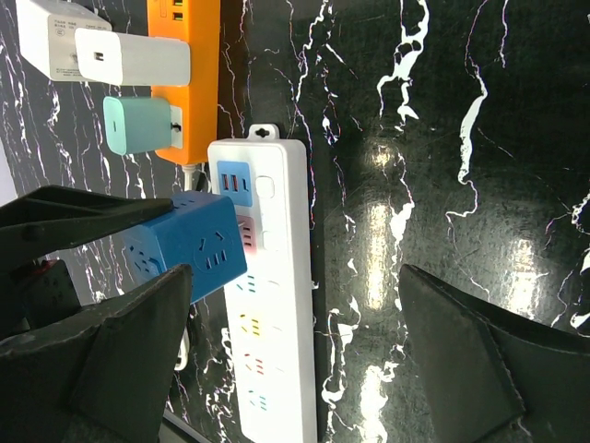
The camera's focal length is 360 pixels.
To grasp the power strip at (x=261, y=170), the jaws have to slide left.
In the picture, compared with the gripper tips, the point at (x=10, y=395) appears lower.
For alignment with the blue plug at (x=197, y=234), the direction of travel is left.
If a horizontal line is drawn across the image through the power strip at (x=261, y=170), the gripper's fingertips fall below it.
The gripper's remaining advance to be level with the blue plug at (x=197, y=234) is 6.2 cm.
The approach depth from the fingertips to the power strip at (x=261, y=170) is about 11.5 cm.
